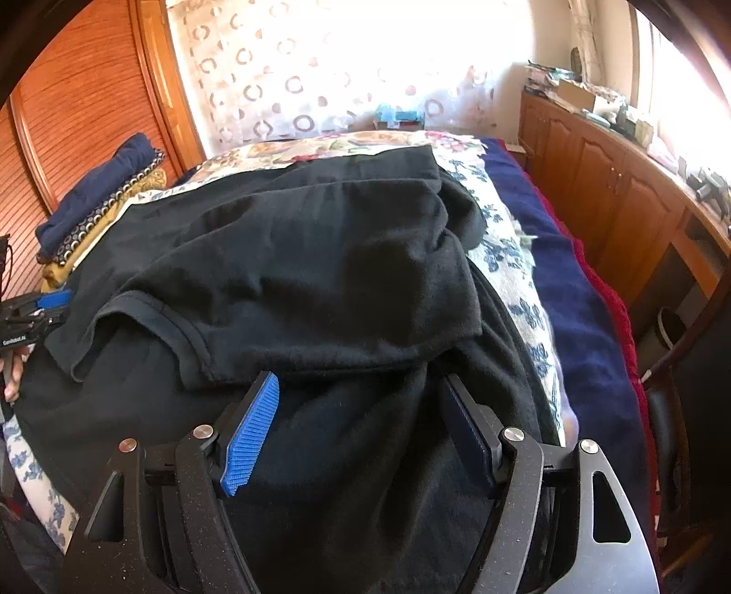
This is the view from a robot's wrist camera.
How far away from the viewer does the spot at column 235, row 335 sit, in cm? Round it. 14 centimeters
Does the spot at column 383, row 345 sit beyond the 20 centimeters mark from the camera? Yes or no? no
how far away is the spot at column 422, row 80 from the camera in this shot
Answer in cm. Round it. 140 centimeters
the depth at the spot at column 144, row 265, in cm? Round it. 20 centimeters
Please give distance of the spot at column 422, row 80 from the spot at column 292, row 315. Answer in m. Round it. 1.99 meters
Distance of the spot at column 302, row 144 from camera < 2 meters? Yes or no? yes
